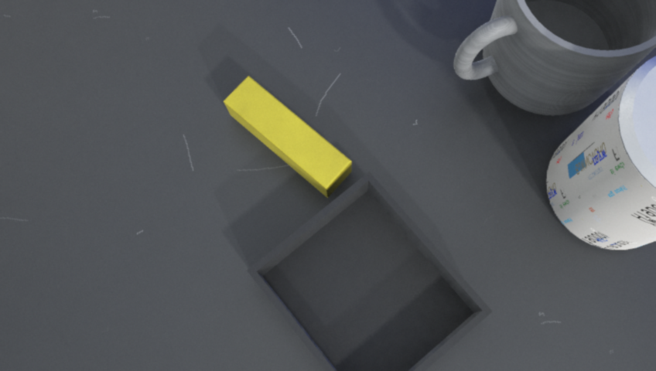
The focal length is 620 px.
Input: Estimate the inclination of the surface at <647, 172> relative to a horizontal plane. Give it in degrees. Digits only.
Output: 46
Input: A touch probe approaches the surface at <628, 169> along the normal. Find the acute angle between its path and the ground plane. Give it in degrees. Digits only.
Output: 0
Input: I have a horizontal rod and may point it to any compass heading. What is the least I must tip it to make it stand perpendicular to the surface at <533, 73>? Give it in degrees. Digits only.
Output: 2
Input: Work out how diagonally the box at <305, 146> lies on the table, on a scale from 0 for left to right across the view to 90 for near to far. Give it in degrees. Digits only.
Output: 42
